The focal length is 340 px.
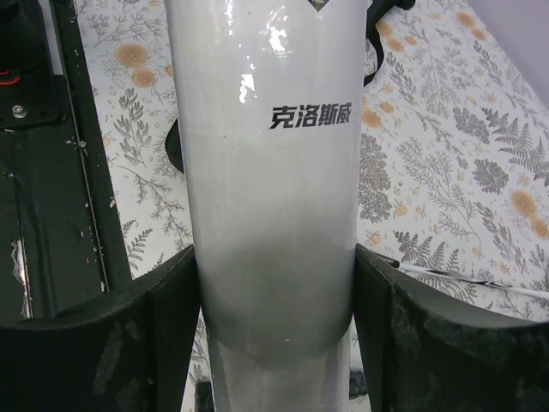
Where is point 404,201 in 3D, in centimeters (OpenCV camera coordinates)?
(16.3, -1.1, 43.2)

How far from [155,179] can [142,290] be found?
0.300 metres

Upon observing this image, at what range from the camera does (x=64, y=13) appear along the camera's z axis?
17.13 inches

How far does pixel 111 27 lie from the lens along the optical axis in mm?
442

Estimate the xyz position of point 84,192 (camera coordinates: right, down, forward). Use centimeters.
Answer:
(-20.2, -1.8, 34.9)

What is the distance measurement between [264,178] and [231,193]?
0.011 metres

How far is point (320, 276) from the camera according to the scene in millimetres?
105

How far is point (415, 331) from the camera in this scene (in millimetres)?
75

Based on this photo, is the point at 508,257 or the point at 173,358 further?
the point at 508,257

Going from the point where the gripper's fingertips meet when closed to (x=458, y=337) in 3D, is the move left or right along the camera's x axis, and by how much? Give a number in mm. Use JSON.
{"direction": "right", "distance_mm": 33}

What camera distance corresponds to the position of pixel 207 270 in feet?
0.363

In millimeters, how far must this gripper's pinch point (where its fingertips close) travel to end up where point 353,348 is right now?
245

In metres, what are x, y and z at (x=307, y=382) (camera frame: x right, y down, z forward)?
(0.010, 0.060, 0.116)

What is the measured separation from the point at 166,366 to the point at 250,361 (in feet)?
0.092

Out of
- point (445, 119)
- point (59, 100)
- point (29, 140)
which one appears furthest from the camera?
point (445, 119)

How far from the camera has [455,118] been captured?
51.7cm

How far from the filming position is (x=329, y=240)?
0.103 meters

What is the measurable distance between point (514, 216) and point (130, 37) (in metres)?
0.578

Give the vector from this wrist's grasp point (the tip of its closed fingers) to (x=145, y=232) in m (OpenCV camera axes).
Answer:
(-0.135, 0.004, 0.196)

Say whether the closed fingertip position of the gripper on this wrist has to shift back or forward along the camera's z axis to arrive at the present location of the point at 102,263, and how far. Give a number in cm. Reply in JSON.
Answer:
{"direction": "forward", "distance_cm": 17.7}

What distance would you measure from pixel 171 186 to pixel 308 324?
0.978 feet

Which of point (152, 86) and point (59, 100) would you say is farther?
point (152, 86)

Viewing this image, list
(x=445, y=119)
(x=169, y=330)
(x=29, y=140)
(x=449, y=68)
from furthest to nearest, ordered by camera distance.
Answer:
(x=449, y=68)
(x=445, y=119)
(x=29, y=140)
(x=169, y=330)

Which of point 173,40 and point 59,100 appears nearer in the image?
point 173,40

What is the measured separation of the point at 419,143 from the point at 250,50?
0.454 metres

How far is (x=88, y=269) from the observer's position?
319 millimetres

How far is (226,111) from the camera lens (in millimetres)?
87
